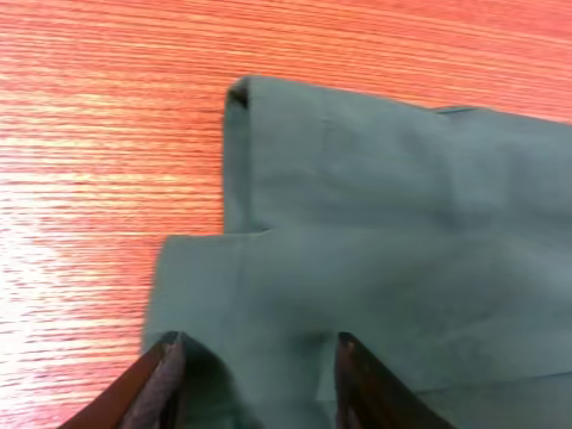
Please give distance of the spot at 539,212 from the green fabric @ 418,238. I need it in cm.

4.9

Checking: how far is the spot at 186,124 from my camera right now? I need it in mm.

118

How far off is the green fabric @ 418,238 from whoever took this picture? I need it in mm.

132

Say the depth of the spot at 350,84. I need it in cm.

13.6

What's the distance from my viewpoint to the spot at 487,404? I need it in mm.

121

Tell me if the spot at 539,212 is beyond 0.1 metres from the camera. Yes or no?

yes

